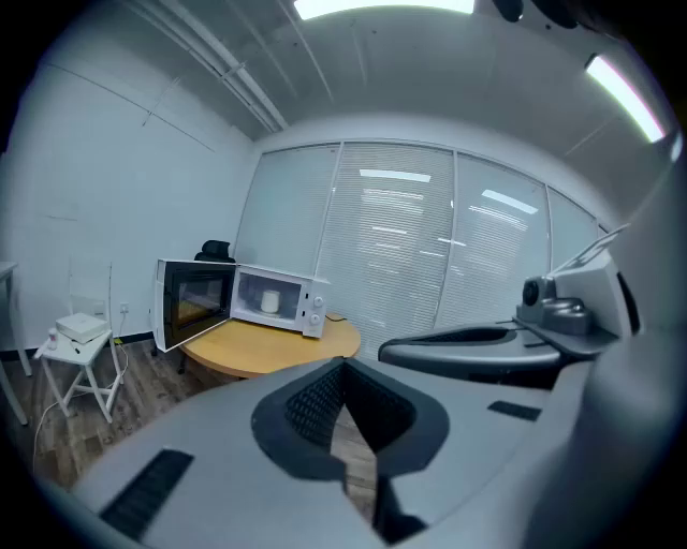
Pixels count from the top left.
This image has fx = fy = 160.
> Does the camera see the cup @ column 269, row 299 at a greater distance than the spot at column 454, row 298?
No.
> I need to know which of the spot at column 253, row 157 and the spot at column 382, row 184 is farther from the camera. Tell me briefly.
The spot at column 253, row 157, by depth.
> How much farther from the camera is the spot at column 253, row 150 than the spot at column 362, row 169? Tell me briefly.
Something like 0.43 meters.
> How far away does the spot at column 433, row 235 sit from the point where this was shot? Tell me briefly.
Approximately 1.22 meters.
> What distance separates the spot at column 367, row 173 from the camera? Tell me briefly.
About 1.39 meters from the camera.
